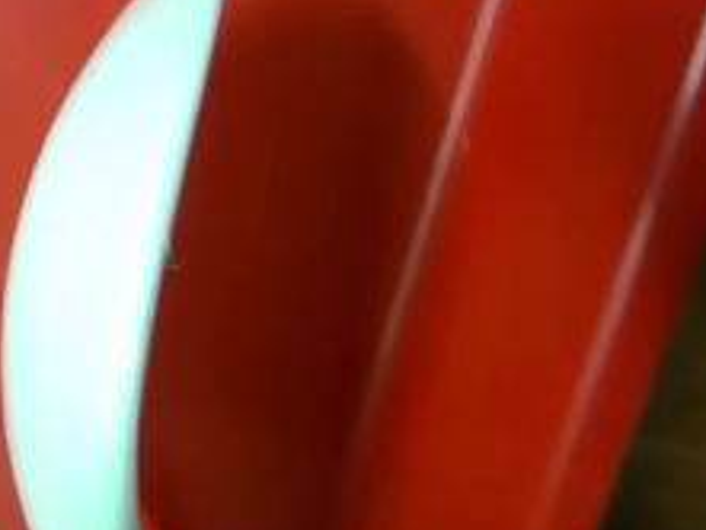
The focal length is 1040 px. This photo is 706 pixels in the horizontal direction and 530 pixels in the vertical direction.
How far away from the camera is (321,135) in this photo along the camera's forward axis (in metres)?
0.09

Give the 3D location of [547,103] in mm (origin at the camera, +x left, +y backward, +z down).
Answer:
(-15, -91, -13)

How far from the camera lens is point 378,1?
0.292 ft

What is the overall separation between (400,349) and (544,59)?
2.8cm

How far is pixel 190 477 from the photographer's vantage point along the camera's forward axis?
0.313 ft

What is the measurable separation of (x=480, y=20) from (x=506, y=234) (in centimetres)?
1.8

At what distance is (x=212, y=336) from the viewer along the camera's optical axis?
93 mm

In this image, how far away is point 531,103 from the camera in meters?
0.09

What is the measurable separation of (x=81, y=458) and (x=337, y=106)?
0.121ft

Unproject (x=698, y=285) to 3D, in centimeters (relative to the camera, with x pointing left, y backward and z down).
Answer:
(-2.9, -10.0, 0.2)

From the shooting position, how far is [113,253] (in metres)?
0.07

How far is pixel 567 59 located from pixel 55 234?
1.73 inches

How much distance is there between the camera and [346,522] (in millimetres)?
99

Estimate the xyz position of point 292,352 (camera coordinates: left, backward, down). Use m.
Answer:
(0.006, -0.095, 0.008)

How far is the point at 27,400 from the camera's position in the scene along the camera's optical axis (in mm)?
78

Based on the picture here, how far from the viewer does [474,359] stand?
0.09 m
